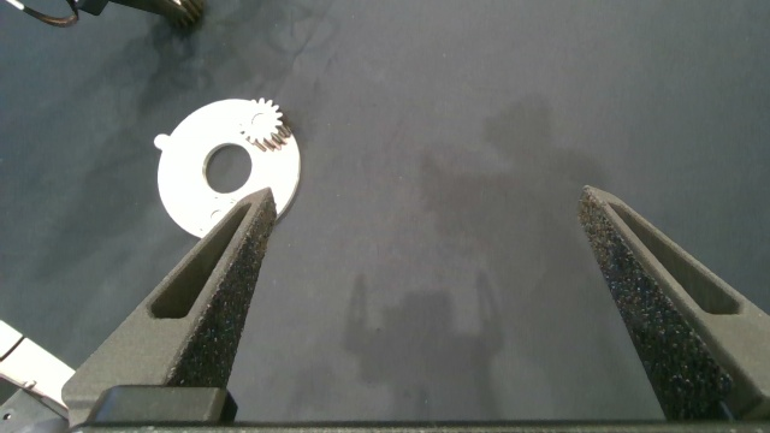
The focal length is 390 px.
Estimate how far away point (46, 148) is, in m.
0.397
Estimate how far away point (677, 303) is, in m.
0.079
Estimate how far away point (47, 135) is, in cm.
39.9
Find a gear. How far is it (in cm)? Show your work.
Position in the image: (266, 132)
Edge pixels: (255, 144), (278, 108)
Size in the image = √((278 - 255)² + (144 - 108)²) = 43 px
Actual size ≈ 4.2 cm
Depth = focal length × actual size / size in the image = 390 × 4.2 / 43 = 38.1 cm
